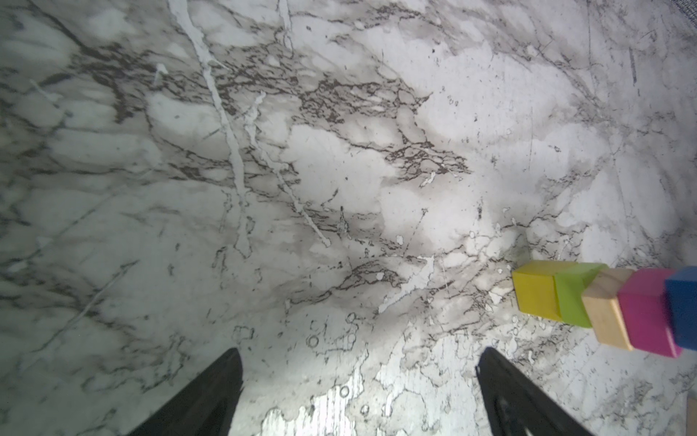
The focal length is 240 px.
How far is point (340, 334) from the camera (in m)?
0.129
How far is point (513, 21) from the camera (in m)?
0.209
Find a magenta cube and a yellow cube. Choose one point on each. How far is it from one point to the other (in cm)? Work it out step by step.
Magenta cube: at (642, 295), depth ~ 11.8 cm
Yellow cube: at (533, 277), depth ~ 16.8 cm
Difference across the image ~ 1.8 cm
Depth difference = 16.8 - 11.8 = 5.0 cm
Distance = sqrt(difference across the image**2 + depth difference**2) = sqrt(1.8**2 + 5.0**2) = 5.3 cm
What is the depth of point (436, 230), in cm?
15.9
